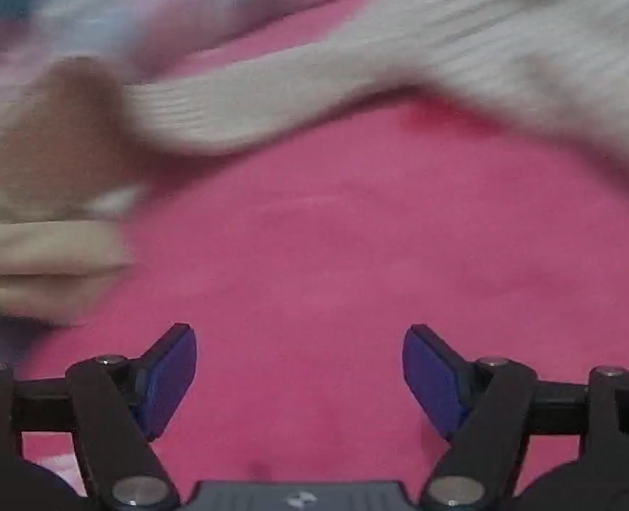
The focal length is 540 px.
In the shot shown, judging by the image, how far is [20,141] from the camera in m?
0.38

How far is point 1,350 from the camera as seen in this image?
31.6 centimetres

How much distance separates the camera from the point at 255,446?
214 mm

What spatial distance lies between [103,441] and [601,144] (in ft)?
0.84

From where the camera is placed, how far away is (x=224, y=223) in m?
0.35

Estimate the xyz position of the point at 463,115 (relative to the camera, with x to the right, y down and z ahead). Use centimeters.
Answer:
(9.3, -8.6, 31.5)

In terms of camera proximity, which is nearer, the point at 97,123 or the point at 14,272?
the point at 14,272

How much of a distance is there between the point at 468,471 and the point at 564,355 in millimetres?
139

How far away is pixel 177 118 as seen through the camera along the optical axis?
409mm

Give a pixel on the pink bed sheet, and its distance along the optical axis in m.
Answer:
[366, 236], 0.281 m

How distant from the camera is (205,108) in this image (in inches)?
15.94

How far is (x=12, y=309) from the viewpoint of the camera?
318mm

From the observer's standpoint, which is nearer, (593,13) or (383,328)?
(383,328)

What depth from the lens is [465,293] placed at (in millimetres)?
228

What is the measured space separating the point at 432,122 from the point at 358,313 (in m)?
0.14

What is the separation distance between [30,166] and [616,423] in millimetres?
419

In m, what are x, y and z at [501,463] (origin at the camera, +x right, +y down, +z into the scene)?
(0.027, 0.030, 0.070)

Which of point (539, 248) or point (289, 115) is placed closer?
point (539, 248)
